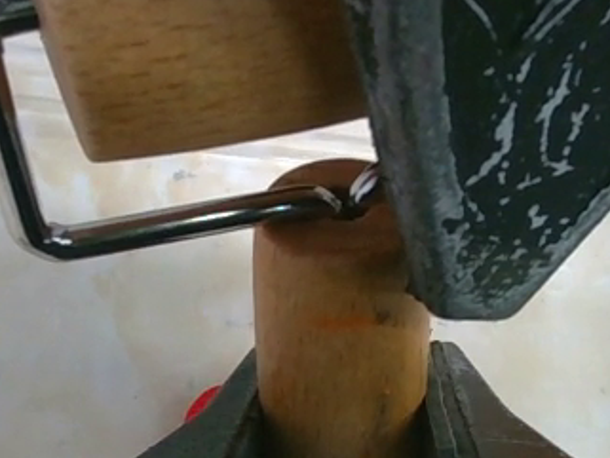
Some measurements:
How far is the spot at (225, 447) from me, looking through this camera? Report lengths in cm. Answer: Roughly 9.7 cm.
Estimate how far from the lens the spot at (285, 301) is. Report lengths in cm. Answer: Roughly 10.5 cm.
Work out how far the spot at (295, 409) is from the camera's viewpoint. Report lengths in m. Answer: Roughly 0.111 m.
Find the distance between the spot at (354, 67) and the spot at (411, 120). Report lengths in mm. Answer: Roughly 11 mm.
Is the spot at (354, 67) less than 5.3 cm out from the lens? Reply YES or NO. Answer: NO.
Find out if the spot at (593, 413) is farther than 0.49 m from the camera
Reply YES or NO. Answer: NO.
